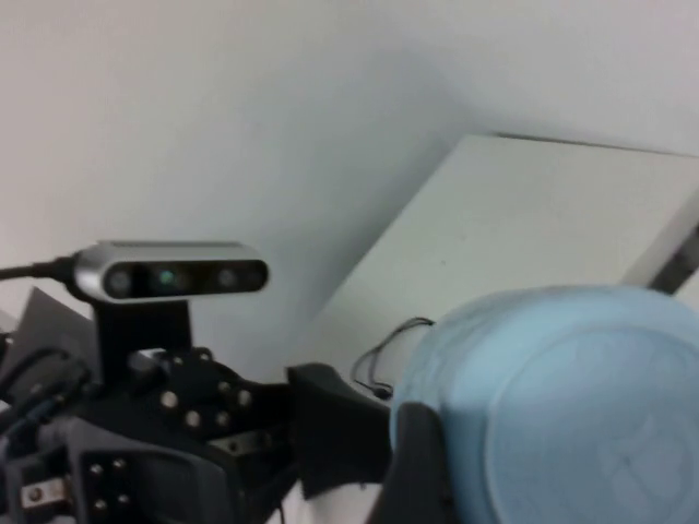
(1) Is the camera more than 0.48 metres away from the spot at (311, 455)?
1) No
2) Yes
Solution: 1
(2) Is the spot at (466, 243) or is the spot at (573, 255) the farther one from the camera?
1) the spot at (573, 255)
2) the spot at (466, 243)
Solution: 2
(3) Need to know if the spot at (338, 322) is further from the camera than the spot at (348, 186).
1) Yes
2) No
Solution: 1
(4) What is the Euclidean distance between the spot at (311, 455) and the spot at (629, 21)?
1) 0.574 metres
2) 1.260 metres
Solution: 1
(5) How far off is the spot at (272, 25) from whoever took this picture?
1) 0.414 metres
2) 1.615 metres
3) 0.818 metres
Solution: 3
(6) How far would I have to move to get from the spot at (573, 255) to the spot at (338, 322) in a straight line?
1) 0.265 metres
2) 0.449 metres
Solution: 2
(7) how far is the spot at (348, 186) from the spot at (272, 25) in real life
1) 0.246 metres
2) 0.466 metres
3) 0.129 metres
Solution: 1
